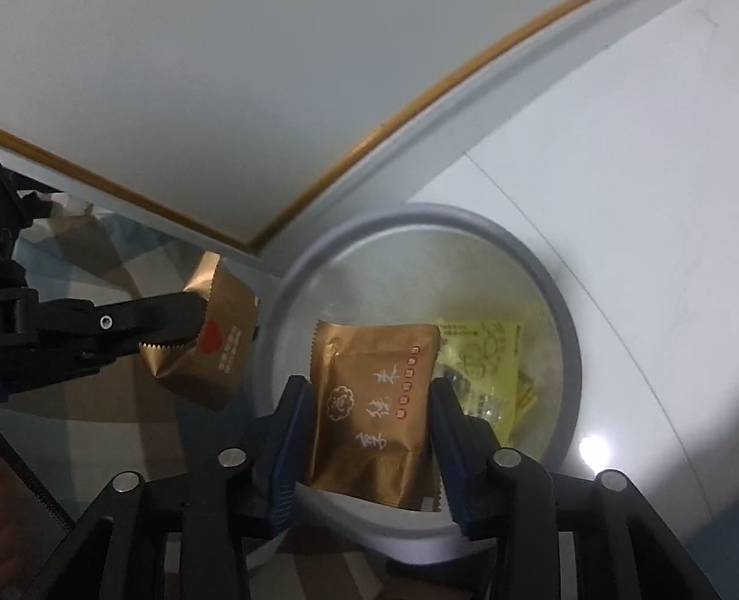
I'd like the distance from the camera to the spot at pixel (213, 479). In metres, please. The camera is 0.070 metres from the spot at pixel (213, 479).
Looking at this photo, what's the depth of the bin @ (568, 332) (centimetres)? 16.6 centimetres from the camera.
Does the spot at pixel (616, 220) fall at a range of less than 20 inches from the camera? Yes
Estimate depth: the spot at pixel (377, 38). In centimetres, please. 27.1 centimetres.
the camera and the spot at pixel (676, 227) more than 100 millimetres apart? Yes
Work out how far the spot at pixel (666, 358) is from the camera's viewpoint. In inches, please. 11.6 inches from the camera.
